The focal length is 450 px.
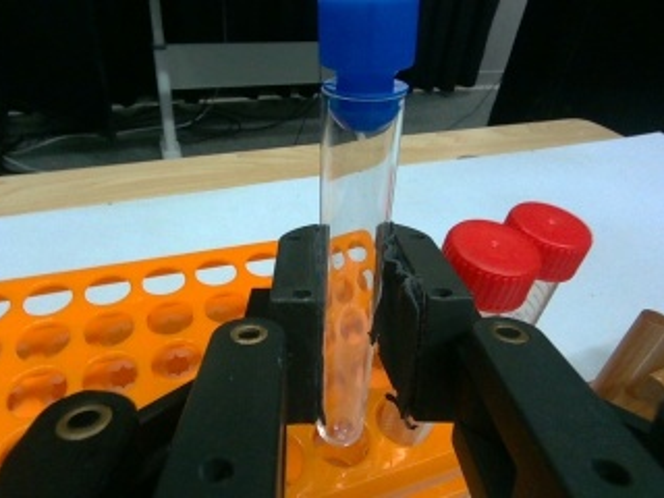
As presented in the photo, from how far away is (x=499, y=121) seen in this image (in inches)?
60.12

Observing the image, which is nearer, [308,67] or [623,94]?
[623,94]

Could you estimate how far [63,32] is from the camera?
1.313 metres

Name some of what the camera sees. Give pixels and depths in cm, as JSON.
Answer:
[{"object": "orange rack", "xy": [25, 351], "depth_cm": 15.5}]

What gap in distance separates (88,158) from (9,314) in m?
1.628

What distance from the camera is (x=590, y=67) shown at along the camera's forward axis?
4.007 feet

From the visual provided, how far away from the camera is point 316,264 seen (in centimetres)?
8.2

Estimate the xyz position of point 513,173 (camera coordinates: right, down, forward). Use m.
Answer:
(0.166, -0.069, 0.421)

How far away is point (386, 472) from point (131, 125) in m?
1.969

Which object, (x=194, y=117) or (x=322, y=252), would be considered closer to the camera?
(x=322, y=252)

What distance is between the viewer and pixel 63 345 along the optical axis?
0.159 metres

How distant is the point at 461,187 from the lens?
0.388m

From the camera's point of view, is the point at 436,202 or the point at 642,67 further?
the point at 642,67

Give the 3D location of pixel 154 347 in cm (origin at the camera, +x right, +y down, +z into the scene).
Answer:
(-6.5, 3.6, 16.1)

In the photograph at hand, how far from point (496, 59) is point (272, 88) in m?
1.335

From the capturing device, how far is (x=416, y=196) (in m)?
0.368

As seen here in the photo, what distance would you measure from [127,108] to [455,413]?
2.168 m

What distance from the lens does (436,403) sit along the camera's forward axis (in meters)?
0.081
